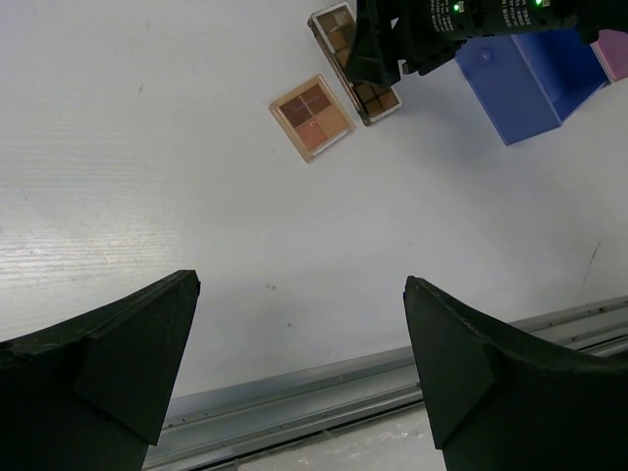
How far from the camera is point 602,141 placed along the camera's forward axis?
1.877ft

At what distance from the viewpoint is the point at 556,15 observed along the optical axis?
0.768 ft

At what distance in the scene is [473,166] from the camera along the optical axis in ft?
1.542

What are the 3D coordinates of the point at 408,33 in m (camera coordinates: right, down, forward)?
(0.076, -0.165, 0.308)

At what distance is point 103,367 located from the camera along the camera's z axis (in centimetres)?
8.5

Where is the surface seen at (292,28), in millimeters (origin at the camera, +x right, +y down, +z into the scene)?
(-22, -217, 394)

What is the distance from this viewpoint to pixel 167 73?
0.344 metres

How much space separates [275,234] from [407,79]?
0.243 metres

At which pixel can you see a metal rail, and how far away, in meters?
(324, 392), 0.378 meters

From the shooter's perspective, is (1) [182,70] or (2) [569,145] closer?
(1) [182,70]

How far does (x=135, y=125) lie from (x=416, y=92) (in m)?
0.305

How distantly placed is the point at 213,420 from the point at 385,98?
1.200ft

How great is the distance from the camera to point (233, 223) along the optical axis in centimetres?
35.4

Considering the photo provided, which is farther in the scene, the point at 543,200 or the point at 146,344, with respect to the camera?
the point at 543,200

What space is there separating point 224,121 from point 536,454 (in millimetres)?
350

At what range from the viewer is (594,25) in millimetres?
216

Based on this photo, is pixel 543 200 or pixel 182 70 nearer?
pixel 182 70

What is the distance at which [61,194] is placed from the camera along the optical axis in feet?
1.000
